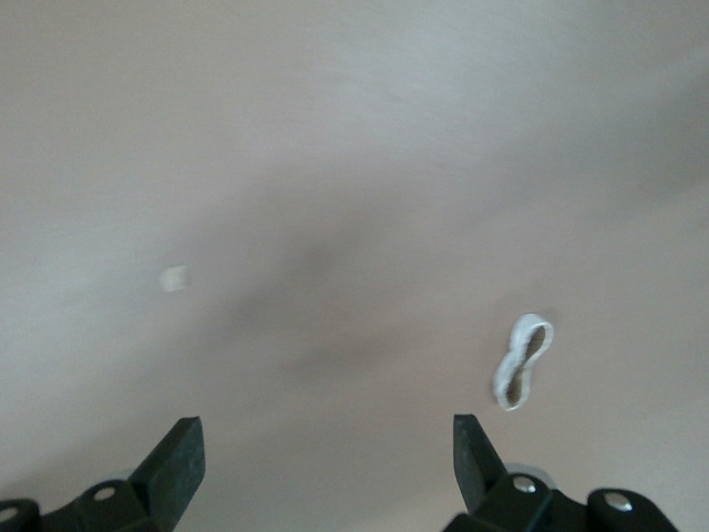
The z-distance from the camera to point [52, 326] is 31.9 cm.
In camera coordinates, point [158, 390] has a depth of 33.4 cm.
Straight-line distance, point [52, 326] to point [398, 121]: 29.4 cm.
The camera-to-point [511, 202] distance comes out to 29.5 cm.
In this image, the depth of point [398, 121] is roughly 28.0 cm.
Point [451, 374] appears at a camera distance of 33.0 cm.
